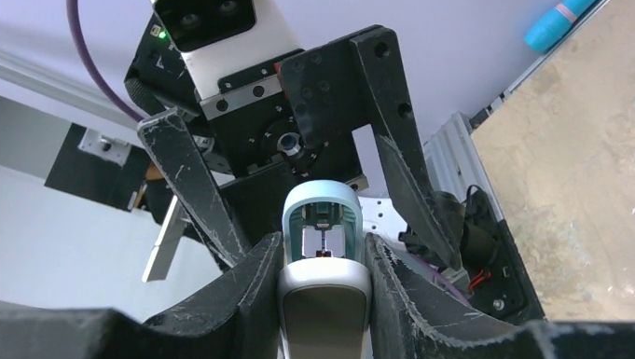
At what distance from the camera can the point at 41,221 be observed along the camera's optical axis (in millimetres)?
2646

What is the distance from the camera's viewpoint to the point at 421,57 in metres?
0.683

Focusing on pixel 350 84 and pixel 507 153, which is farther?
pixel 507 153

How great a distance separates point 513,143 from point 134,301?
263.8 centimetres

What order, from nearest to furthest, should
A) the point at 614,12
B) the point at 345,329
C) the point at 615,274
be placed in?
the point at 345,329
the point at 615,274
the point at 614,12

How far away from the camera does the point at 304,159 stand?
243 millimetres

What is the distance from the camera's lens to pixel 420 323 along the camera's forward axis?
0.070m

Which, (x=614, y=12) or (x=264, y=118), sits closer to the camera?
(x=264, y=118)

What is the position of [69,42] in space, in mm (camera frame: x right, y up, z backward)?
(-396, 219, -658)

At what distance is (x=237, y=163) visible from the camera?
23.0 cm

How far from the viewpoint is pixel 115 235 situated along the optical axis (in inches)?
109.89

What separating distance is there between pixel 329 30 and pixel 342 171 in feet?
1.506

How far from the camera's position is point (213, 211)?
193mm

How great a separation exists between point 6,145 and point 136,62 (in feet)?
10.563

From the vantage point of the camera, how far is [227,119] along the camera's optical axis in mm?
218

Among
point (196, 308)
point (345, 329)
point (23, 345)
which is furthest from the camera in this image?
point (345, 329)

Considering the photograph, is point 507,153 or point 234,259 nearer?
point 234,259

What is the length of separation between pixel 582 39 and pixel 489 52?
140 millimetres

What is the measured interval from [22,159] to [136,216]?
822 mm

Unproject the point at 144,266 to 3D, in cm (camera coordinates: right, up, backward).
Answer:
(-117.9, -59.1, -276.5)

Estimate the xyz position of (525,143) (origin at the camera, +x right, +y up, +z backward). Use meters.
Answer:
(0.309, 0.054, -0.592)

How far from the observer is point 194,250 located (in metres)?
2.707

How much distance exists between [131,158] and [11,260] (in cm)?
193.7
